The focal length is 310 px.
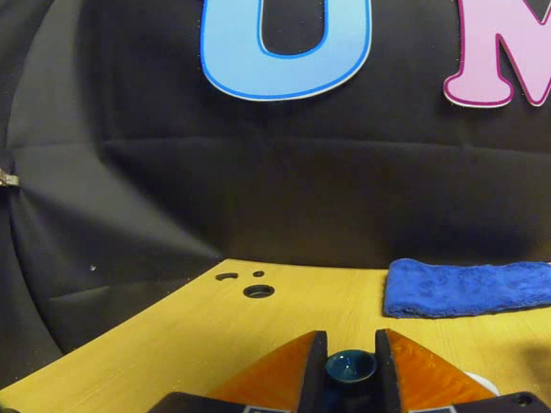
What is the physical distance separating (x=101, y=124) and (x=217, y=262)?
0.433 metres

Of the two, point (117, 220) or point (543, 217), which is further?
point (117, 220)

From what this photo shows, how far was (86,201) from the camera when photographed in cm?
58.5

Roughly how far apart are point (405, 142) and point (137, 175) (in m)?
0.523

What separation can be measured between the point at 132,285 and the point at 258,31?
0.647 metres

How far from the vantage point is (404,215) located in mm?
455

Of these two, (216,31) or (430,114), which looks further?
(216,31)

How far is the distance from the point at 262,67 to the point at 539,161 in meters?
0.464

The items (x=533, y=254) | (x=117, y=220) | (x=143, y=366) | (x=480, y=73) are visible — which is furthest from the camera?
(x=117, y=220)

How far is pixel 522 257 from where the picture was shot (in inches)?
15.81

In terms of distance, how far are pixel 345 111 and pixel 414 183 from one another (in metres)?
0.166

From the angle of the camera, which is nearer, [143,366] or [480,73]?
[143,366]

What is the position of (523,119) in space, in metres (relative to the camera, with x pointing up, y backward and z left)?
(0.146, -0.313, -0.359)

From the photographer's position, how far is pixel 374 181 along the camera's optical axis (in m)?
0.446

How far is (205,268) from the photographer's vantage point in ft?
2.169

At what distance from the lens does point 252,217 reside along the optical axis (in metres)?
0.569

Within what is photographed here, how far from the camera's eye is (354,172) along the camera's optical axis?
0.450 m

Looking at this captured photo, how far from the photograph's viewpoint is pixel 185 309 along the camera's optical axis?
17.00 inches

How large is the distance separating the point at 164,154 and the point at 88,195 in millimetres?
229

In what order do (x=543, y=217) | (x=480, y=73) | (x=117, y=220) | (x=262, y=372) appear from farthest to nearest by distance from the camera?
(x=117, y=220) → (x=543, y=217) → (x=480, y=73) → (x=262, y=372)

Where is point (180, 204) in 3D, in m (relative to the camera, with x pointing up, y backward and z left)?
(0.002, -0.605, 0.200)

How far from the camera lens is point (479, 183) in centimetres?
38.2

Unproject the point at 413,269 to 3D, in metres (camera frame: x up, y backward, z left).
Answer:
(-0.126, -0.465, -0.231)
